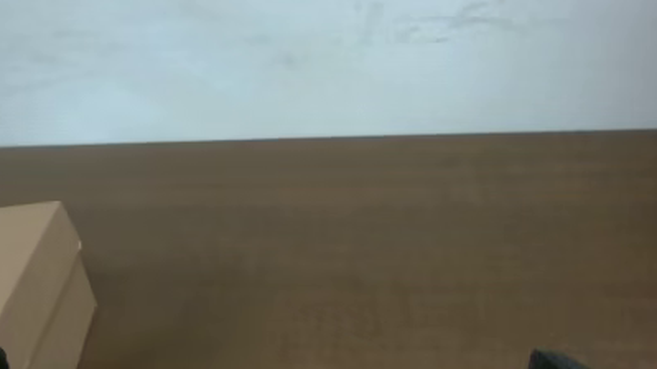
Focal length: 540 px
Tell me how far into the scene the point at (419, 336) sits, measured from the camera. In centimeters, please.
38.3

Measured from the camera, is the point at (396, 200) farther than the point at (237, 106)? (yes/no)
No

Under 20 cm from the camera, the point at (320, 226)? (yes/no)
No

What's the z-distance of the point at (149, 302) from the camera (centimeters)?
41.8

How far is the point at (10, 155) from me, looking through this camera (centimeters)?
65.9

